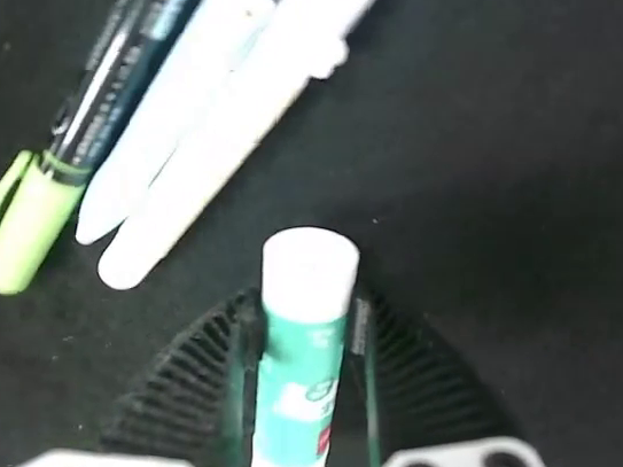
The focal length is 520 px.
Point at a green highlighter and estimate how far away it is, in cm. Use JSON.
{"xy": [28, 213], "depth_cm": 12.4}
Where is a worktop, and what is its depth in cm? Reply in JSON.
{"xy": [538, 189], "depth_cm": 12.1}
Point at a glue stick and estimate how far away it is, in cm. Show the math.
Location: (303, 340)
Opposite edges: (258, 367), (339, 371)
Size in the image = sqrt((339 - 258)**2 + (371 - 367)**2) = 81 px
Real size ~ 2.0 cm
Depth = focal length * real size / size in the image = 520 * 2.0 / 81 = 12.8 cm
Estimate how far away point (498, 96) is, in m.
0.111
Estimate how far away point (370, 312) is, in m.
0.119
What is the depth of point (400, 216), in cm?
12.7
